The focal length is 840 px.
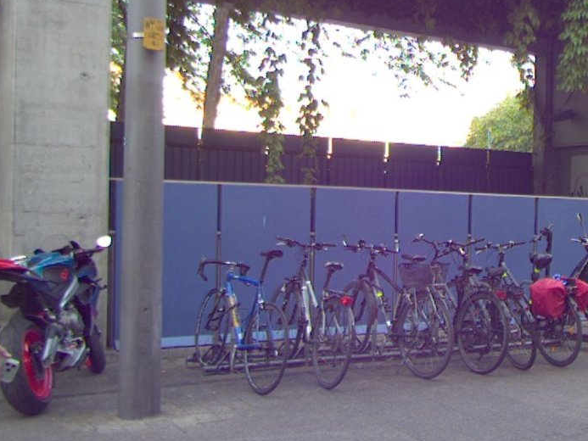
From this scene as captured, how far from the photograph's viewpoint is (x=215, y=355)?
772 centimetres

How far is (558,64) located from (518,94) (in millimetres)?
4747

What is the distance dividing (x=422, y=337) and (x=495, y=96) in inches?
1627

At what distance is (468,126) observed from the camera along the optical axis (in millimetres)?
46228

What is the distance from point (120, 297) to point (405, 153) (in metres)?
8.44

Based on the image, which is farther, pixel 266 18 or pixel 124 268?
pixel 266 18

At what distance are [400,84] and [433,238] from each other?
12.7 metres

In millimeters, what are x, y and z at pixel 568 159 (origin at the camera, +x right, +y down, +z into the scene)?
(4867, -1038, 14248)

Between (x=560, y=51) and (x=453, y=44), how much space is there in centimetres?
445

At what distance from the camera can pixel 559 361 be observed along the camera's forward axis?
7.42m

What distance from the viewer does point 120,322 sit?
18.7 feet

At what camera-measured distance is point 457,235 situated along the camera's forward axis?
9.43 meters

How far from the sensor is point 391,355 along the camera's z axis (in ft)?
23.9

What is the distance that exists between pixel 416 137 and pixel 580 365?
6.77 m

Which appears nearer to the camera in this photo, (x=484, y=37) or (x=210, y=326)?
(x=210, y=326)

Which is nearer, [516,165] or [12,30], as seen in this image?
[12,30]

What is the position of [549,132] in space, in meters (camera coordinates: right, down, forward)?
(4.56, -1.51, 14.42)

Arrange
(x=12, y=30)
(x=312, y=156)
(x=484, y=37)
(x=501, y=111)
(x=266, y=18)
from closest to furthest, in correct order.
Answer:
(x=12, y=30), (x=266, y=18), (x=312, y=156), (x=484, y=37), (x=501, y=111)

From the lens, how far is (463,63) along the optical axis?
14.2m

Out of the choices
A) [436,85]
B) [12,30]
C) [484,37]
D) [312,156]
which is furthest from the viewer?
[436,85]

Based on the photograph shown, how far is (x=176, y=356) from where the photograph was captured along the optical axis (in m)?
7.87

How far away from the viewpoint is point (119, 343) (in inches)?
229

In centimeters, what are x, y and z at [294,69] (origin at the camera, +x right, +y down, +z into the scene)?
(3, -187, 1080)
